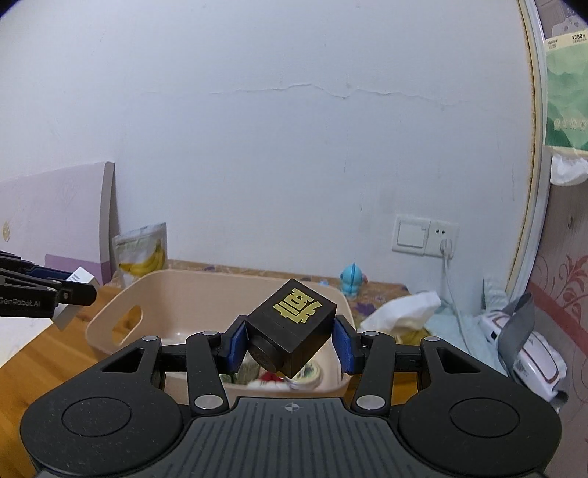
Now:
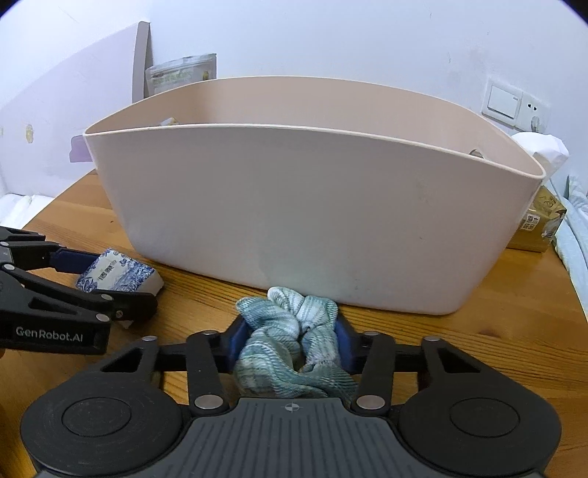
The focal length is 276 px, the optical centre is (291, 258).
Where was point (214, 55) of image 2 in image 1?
[165, 224]
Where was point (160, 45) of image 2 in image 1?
[122, 188]
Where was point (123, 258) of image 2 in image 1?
hidden
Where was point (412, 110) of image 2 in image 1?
hidden
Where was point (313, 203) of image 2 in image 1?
hidden
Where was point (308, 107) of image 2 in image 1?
[229, 297]
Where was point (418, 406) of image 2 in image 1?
on the gripper
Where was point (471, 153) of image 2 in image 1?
hidden
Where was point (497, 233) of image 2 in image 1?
hidden
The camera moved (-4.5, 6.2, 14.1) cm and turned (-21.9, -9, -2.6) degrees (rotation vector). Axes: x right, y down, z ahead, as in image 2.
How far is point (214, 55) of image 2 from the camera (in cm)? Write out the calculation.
In image 1: (165, 224)
Lens distortion: too large to triangulate
Depth by eye ≈ 35.7 cm
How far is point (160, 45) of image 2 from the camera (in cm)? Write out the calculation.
In image 1: (122, 188)
Lens distortion: too large to triangulate
Depth by eye ≈ 47.9 cm
